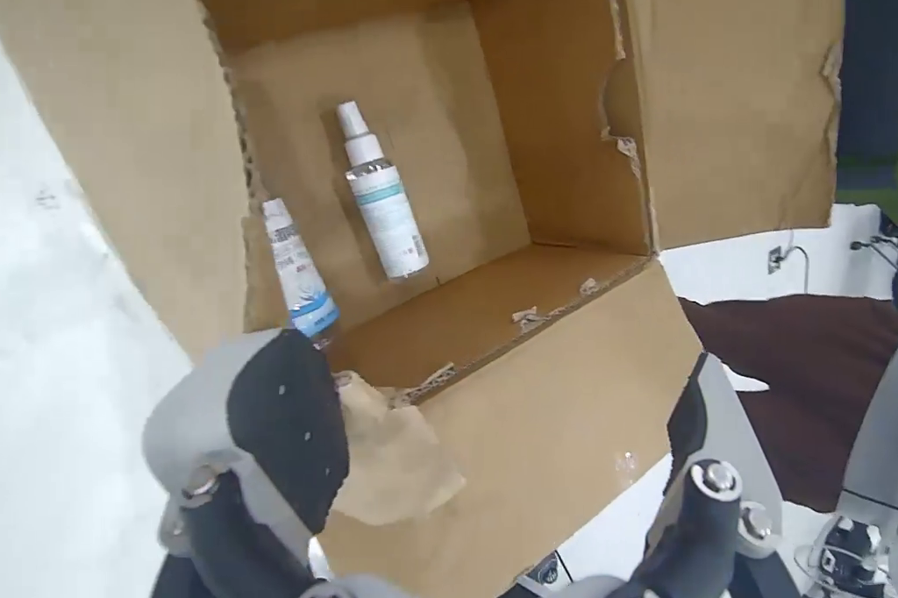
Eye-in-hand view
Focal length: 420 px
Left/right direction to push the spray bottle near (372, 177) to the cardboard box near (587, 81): right.
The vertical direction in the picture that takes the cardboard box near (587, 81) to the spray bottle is down.
